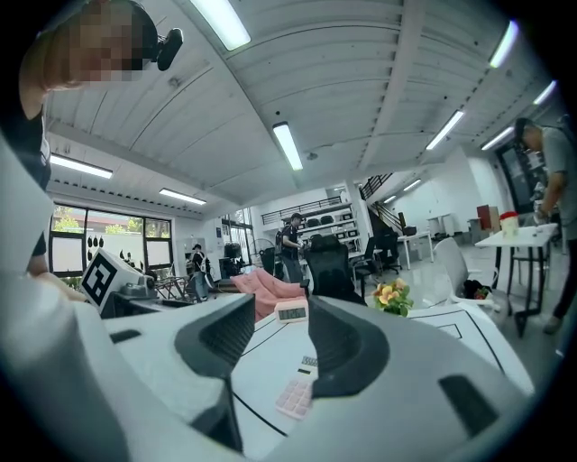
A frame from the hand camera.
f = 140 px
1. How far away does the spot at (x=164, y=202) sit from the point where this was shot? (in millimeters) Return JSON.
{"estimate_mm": 3269}
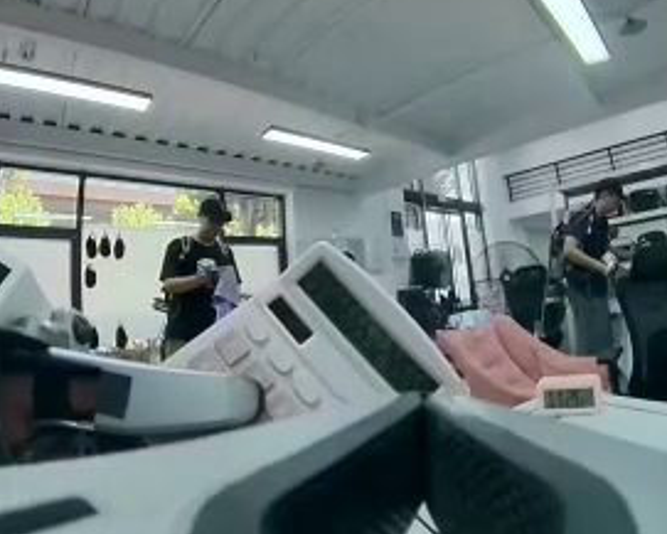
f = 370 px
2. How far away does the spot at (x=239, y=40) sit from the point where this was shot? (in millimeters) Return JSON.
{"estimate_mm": 2407}
